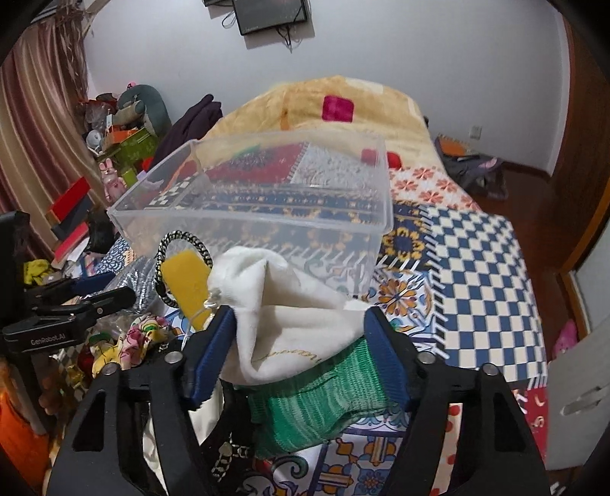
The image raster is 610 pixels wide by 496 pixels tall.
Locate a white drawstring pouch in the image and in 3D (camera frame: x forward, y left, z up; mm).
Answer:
(282, 324), at (119, 8, -37)

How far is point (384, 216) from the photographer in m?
0.127

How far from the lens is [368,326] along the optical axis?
0.104m

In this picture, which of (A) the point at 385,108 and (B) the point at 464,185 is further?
(B) the point at 464,185

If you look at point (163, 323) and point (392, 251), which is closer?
point (163, 323)

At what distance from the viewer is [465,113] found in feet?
3.383

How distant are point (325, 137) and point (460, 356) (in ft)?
0.812

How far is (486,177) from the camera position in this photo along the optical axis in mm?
924

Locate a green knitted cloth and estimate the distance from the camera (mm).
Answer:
(320, 405), 107 mm

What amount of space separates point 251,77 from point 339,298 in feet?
5.107

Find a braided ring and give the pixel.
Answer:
[179, 244]

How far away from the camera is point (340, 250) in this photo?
14.1 centimetres

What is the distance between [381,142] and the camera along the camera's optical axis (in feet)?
0.673

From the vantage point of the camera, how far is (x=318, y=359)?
0.108 m

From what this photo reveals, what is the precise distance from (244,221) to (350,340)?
0.095 m

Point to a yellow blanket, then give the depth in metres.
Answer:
(343,99), 0.544 metres

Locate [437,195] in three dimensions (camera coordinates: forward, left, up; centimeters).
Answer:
(32.8, -22.9, 9.5)

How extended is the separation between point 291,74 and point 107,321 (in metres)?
1.509

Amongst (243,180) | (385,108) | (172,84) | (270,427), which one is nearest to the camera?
(270,427)

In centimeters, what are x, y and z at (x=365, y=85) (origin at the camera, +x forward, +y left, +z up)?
(55.7, -20.4, 50.4)

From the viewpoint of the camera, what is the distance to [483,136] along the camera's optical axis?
109.2 cm

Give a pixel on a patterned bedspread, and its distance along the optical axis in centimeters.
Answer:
[477,275], 17.1 centimeters

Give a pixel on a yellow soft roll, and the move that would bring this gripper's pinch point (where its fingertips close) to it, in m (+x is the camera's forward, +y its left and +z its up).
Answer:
(189, 286), offset (0.015, 0.073, 0.014)
